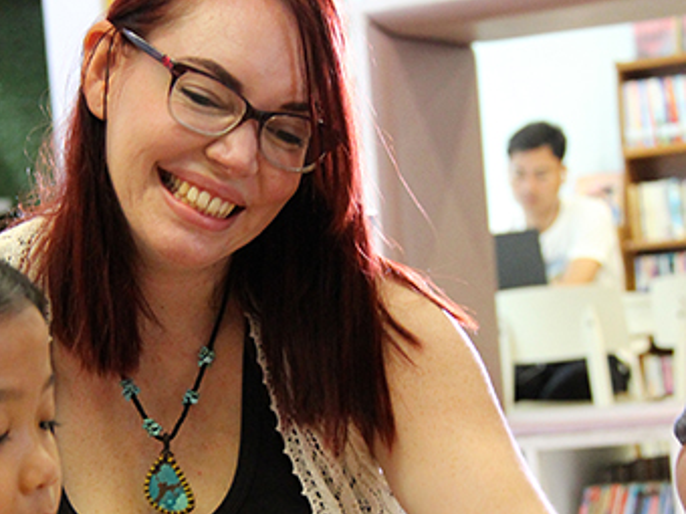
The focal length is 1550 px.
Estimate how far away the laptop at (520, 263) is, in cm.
592.6
